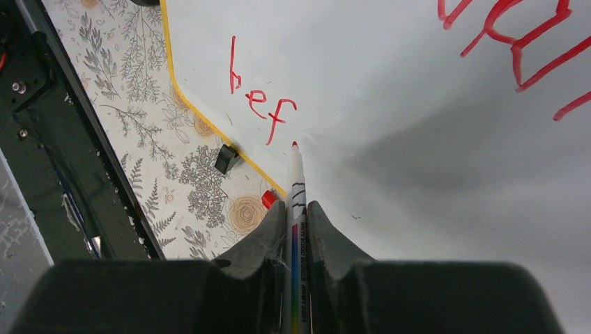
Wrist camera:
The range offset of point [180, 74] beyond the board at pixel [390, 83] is 5.0 inches.
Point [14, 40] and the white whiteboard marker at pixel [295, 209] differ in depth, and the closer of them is the white whiteboard marker at pixel [295, 209].
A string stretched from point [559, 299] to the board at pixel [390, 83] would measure 5.5 inches.
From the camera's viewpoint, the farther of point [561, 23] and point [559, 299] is point [559, 299].
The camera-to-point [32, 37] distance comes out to 14.3 inches.
